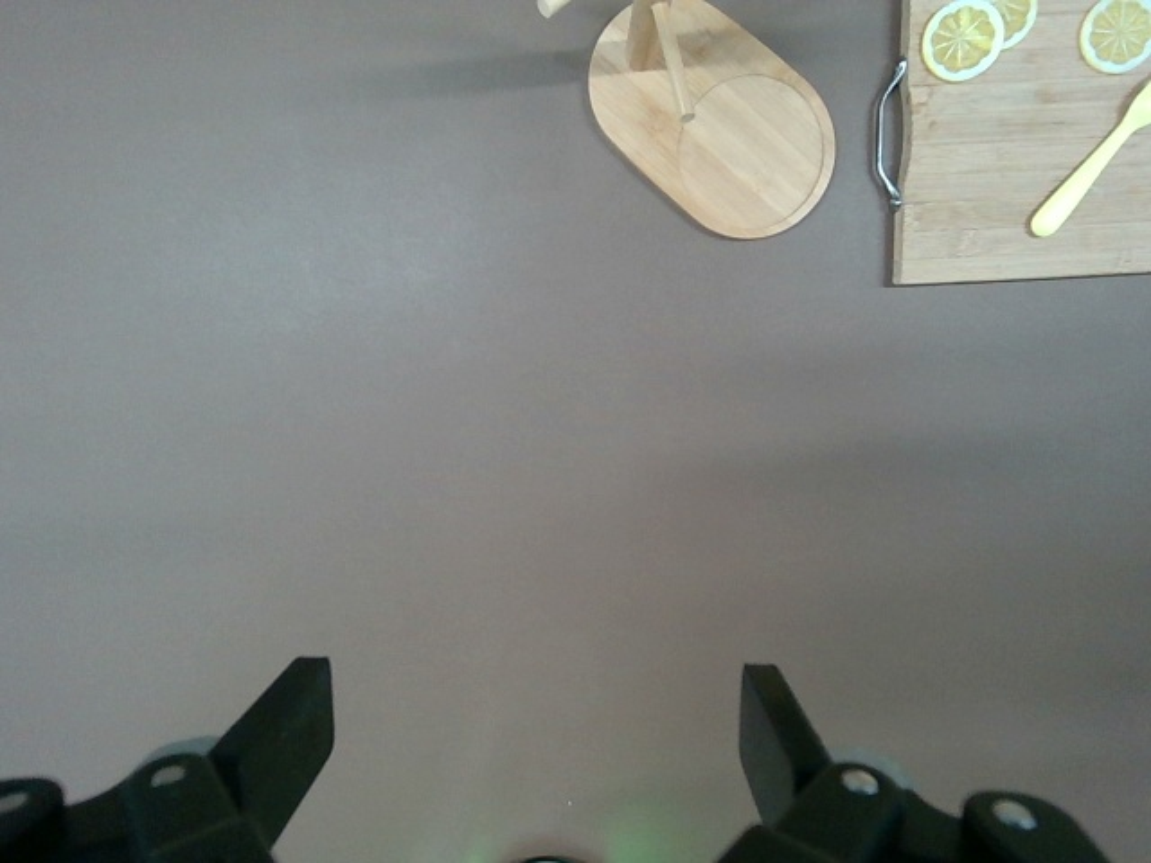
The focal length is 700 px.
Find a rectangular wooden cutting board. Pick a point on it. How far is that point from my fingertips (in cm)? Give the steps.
Where the fingertips would meet: pixel (537, 702), depth ~ 16.4 cm
Rectangular wooden cutting board: pixel (997, 139), depth ~ 55.3 cm
Forward = object depth - fingertip depth = 55.3 - 16.4 = 38.9 cm
Right of the fingertips ~ 34.4 cm
Down from the fingertips ~ -30.3 cm
Distance = sqrt(forward**2 + right**2 + down**2) = sqrt(38.9**2 + 34.4**2 + (-30.3)**2) = 60.1 cm
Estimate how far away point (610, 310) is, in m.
0.596
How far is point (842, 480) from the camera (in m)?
0.625
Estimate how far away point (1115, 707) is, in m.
0.668
